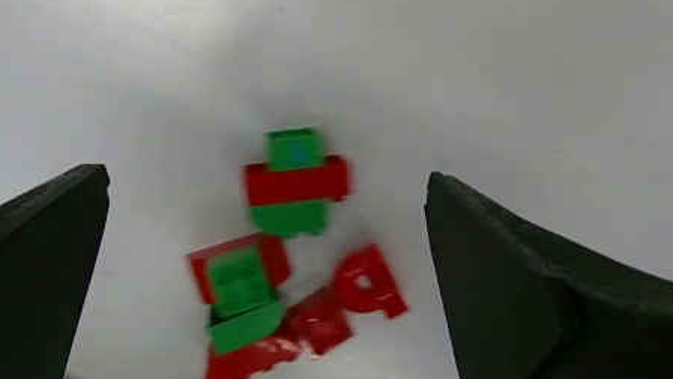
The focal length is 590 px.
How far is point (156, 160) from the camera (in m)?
0.369
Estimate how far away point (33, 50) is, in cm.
35.6
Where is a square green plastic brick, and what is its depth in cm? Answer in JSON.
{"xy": [295, 148], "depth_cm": 34.5}
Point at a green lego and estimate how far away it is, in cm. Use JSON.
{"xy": [298, 217], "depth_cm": 34.9}
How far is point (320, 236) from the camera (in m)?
0.383
